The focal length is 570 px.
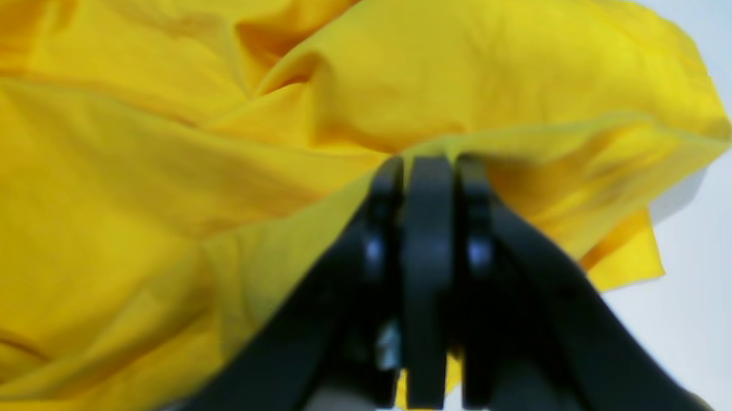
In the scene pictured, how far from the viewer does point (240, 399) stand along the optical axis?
0.07m

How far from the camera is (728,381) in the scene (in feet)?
0.82

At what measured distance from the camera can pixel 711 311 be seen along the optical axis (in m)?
0.25

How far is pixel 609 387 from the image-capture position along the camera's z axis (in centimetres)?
6.2

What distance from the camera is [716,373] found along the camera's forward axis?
25.1 cm

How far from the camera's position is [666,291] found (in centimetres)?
26.0

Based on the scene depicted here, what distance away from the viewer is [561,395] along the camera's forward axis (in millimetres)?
66

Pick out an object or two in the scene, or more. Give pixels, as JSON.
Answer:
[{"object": "bunched t-shirt", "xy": [34, 190]}]

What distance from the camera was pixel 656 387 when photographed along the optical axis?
6.2 cm
